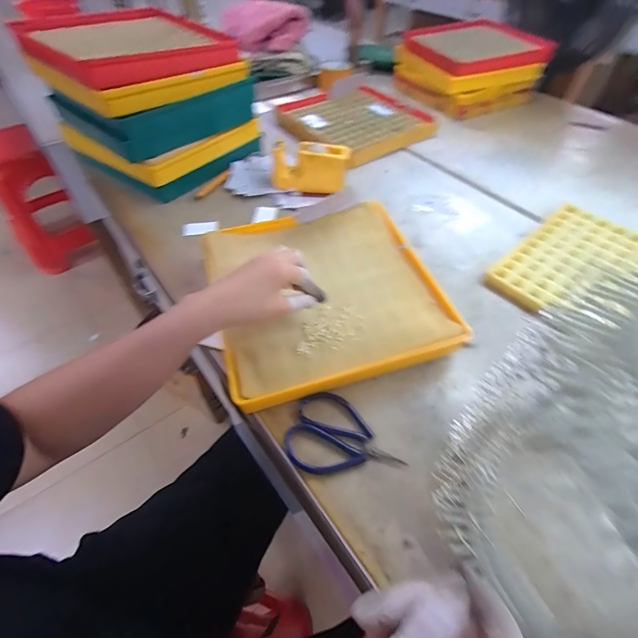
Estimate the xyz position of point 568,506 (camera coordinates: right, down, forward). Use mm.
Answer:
(232, 175, 323)

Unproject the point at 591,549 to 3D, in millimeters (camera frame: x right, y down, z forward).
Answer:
(237, 201, 302)

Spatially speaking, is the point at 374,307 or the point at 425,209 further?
the point at 425,209

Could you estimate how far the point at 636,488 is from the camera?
1.038ft

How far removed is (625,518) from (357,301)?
1.065 ft

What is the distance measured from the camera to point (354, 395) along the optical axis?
38.5 cm

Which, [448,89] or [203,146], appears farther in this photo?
[448,89]

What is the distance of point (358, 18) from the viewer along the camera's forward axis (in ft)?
3.501

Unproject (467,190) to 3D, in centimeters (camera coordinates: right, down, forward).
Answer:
(30.0, -25.9, 70.0)

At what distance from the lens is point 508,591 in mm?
263

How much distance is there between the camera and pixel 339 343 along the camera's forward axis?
0.400 m

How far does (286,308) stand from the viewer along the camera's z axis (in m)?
0.348

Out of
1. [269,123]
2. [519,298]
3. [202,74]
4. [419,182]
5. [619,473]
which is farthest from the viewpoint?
[269,123]

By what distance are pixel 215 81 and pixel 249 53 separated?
0.444 metres

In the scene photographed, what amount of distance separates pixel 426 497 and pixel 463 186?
0.612 metres

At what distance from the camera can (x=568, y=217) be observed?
1.936 feet

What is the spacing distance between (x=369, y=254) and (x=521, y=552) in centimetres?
35.5

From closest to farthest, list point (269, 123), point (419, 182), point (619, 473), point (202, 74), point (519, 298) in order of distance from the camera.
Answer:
point (619, 473) → point (519, 298) → point (202, 74) → point (419, 182) → point (269, 123)

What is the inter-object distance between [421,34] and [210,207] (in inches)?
34.42

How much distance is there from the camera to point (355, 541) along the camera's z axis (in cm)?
29.7

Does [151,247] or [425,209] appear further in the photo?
[425,209]

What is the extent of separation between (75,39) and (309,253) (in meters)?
0.618

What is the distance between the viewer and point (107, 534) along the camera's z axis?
0.454 meters
